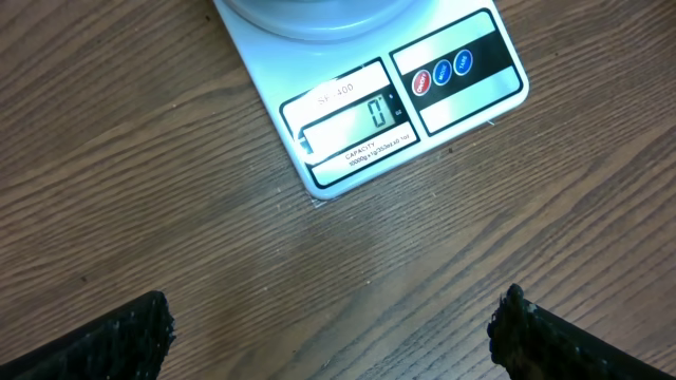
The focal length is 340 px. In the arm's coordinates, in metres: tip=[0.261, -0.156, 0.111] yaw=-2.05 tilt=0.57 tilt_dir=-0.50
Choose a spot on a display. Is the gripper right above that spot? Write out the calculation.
Display: at (358, 118)
Going straight down, the gripper lands at: (334, 266)
Error right in the image ≈ 0.013 m
Error up in the image ≈ 0.088 m
Image right, in the arm's axes = (cos(yaw), sin(yaw)) = (cos(-2.05), sin(-2.05)) = (-0.461, -0.887)
Image up, in the arm's axes = (-sin(yaw), cos(yaw)) = (0.887, -0.461)
Move = error right × image right + error up × image up = 0.013 × (-0.461, -0.887) + 0.088 × (0.887, -0.461) = (0.072, -0.052) m
Goal = tip + move = (0.261, -0.156) + (0.072, -0.052) = (0.333, -0.208) m
Distance to move = √(0.072² + (-0.052)²) = 0.089 m
Lined up (within 0.02 m)? 0.089 ≥ 0.02, so no
